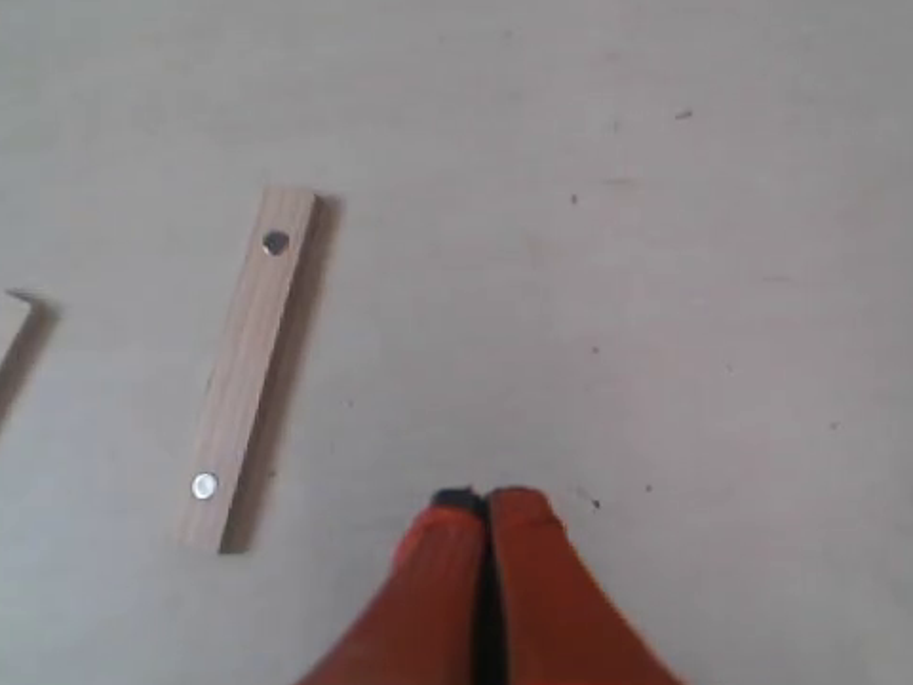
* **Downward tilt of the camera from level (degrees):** 71
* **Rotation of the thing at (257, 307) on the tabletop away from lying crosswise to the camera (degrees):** 77
